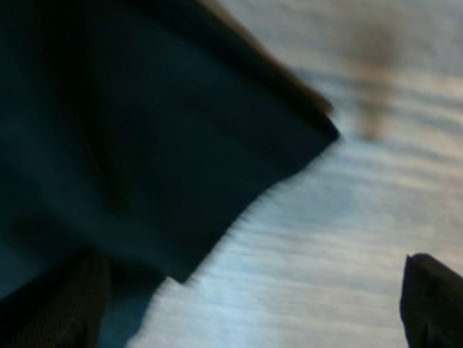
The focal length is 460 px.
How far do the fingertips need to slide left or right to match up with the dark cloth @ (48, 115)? Left 5 cm.
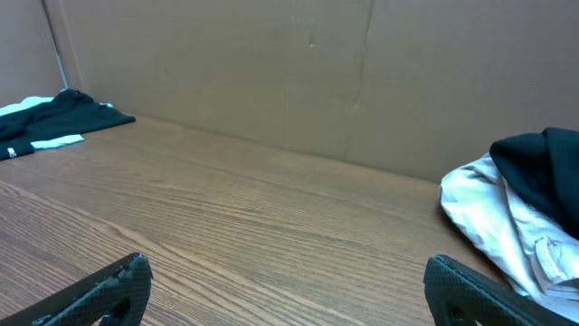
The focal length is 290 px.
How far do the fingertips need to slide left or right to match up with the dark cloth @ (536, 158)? Right 31 cm.
